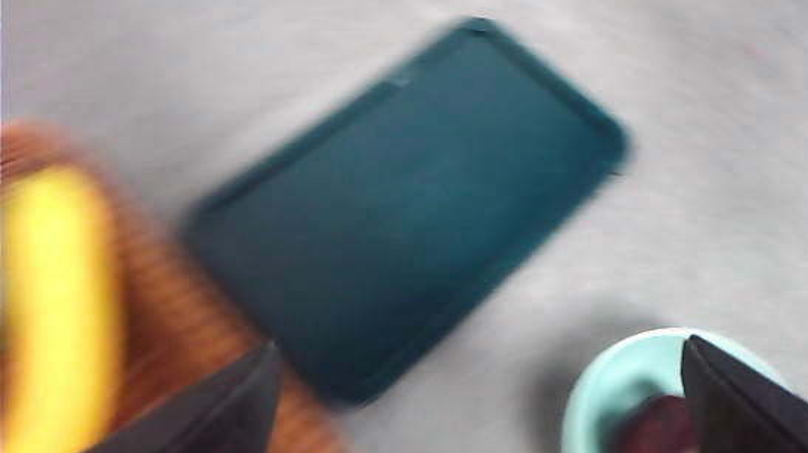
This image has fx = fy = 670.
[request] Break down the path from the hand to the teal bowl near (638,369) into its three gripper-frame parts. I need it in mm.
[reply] Approximately 88 mm right, 157 mm down and 222 mm forward.
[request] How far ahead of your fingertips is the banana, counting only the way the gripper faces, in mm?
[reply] Looks like 170 mm.
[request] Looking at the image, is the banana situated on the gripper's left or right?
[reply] Left, as far as I can tell.
